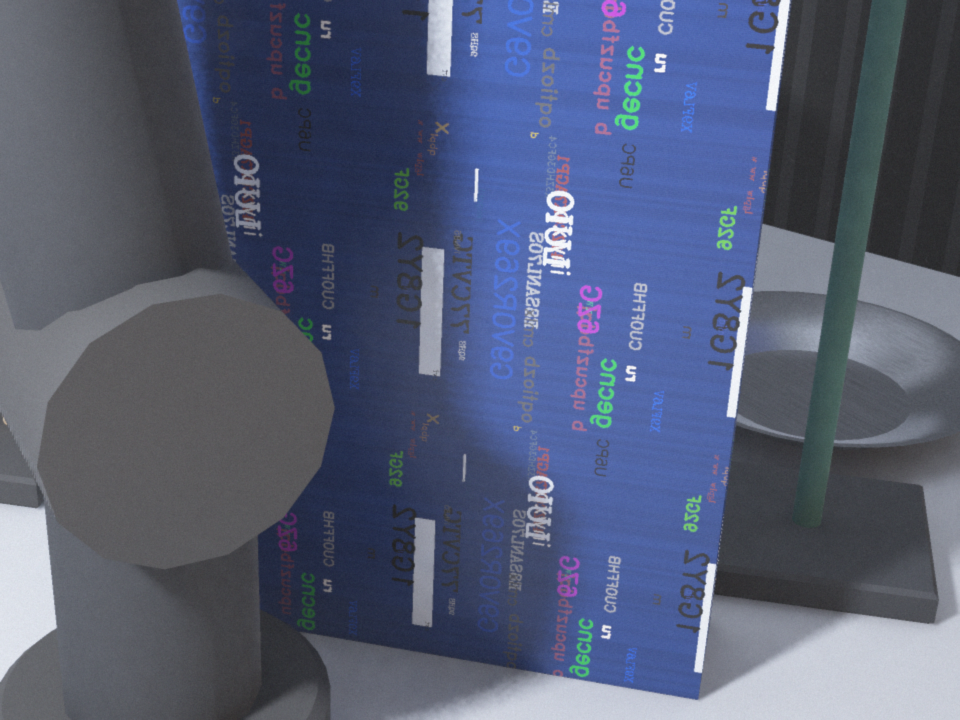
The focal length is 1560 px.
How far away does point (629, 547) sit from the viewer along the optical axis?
0.550m

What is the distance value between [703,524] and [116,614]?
20.1 cm

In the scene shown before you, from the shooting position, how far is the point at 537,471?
545 mm

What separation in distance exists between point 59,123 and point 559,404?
20.8 cm

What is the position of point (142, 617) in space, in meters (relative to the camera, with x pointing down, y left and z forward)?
(0.077, 0.100, 0.463)

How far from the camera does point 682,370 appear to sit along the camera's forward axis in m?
0.516

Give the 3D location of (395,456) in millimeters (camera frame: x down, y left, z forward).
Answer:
(34, 30, 555)

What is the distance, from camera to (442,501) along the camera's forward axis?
559 millimetres

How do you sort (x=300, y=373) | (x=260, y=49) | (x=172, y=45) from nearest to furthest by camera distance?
(x=172, y=45) < (x=300, y=373) < (x=260, y=49)

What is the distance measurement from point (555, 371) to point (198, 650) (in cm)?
14.9

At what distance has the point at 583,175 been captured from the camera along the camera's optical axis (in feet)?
1.620

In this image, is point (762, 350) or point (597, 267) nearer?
point (597, 267)

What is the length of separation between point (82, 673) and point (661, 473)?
0.201 metres

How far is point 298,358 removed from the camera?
1.415 feet

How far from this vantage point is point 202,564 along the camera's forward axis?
1.517ft

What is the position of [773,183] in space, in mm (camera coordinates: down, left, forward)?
(-136, -226, 1200)

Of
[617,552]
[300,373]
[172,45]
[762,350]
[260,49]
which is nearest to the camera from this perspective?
[172,45]

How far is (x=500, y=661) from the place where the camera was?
584mm

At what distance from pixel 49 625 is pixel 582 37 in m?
0.306

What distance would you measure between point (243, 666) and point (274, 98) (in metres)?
0.182

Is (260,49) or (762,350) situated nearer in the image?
(260,49)

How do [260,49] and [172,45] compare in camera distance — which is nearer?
[172,45]

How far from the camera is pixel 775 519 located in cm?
65.9
